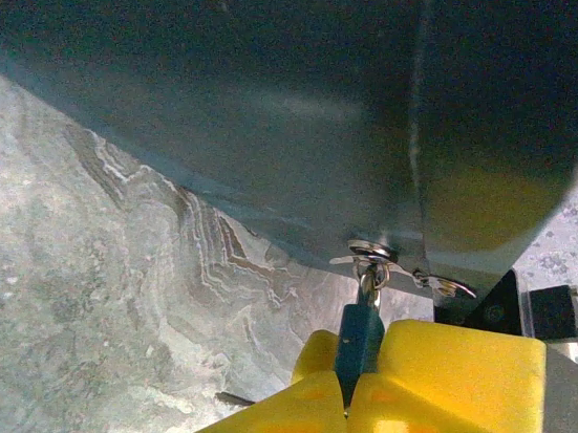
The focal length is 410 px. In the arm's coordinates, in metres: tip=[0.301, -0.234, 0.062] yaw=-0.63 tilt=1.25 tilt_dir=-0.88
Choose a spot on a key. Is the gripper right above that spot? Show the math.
Key: pixel (358, 340)
Going straight down, the gripper lands at: (165, 342)
Offset right in the picture ≈ 0.010 m
Offset up in the picture ≈ 0.008 m
Picture right, in the arm's axes = (cos(yaw), sin(yaw)) = (cos(-0.63), sin(-0.63)) = (0.808, -0.589)
Picture up, in the arm's axes = (-sin(yaw), cos(yaw)) = (0.589, 0.808)
Move = offset right × picture right + offset up × picture up = 0.010 × (0.808, -0.589) + 0.008 × (0.589, 0.808) = (0.013, 0.001) m
New position = tip + move = (0.301, -0.234) + (0.013, 0.001) = (0.314, -0.233) m
Distance to move = √(0.013² + 0.001²) = 0.013 m
Lined up (within 0.02 m)? 0.013 < 0.02, so yes
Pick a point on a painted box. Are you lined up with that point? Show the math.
Painted box: pixel (315, 118)
Going straight down, the gripper lands at: (165, 342)
Offset right in the picture ≈ -0.003 m
Offset up in the picture ≈ 0.066 m
Picture right, in the arm's axes = (cos(yaw), sin(yaw)) = (cos(-0.63), sin(-0.63)) = (0.808, -0.589)
Picture up, in the arm's axes = (-sin(yaw), cos(yaw)) = (0.589, 0.808)
Move = offset right × picture right + offset up × picture up = -0.003 × (0.808, -0.589) + 0.066 × (0.589, 0.808) = (0.036, 0.055) m
New position = tip + move = (0.301, -0.234) + (0.036, 0.055) = (0.337, -0.179) m
Distance to move = √(0.036² + 0.055²) = 0.066 m
Lined up (within 0.02 m)? 0.066 ≥ 0.02, so no
